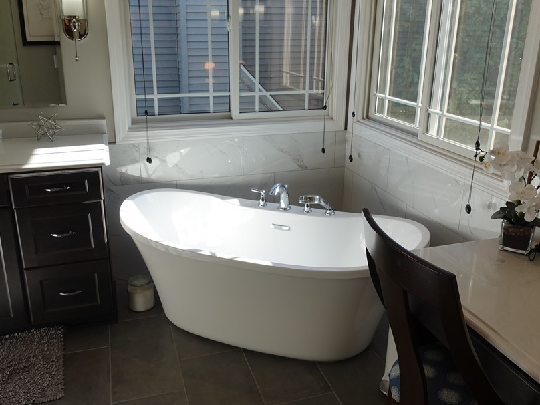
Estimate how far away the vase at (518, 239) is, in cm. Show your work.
Opposite edges: (500, 233), (532, 240)
True span ~ 11.3 cm
Span in pixels = sqrt((532 - 500)**2 + (240 - 233)**2) = 33 px
Focal length ~ 480 px
Distance = focal length * true span / span in pixels = 480 * 11.3 / 33 = 164.4 cm
